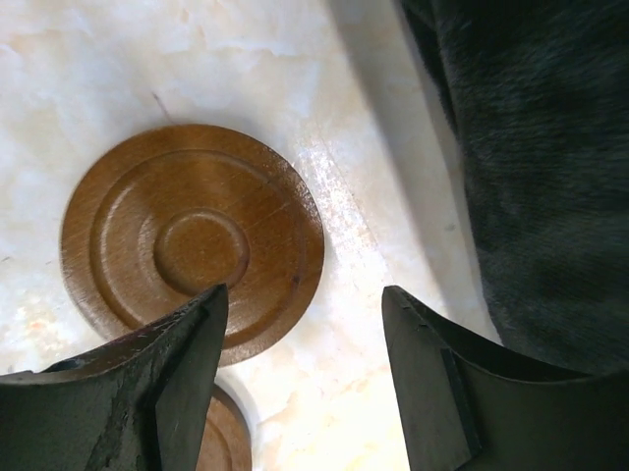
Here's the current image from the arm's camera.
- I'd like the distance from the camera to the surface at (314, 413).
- 20.7cm
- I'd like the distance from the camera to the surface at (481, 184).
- 15.0cm
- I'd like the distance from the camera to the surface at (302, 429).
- 20.8cm
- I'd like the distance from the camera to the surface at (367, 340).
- 20.3cm
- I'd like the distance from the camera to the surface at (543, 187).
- 12.0cm
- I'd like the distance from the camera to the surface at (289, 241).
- 17.4cm
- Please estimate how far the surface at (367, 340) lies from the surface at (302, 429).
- 6.0cm
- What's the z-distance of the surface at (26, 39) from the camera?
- 14.4cm
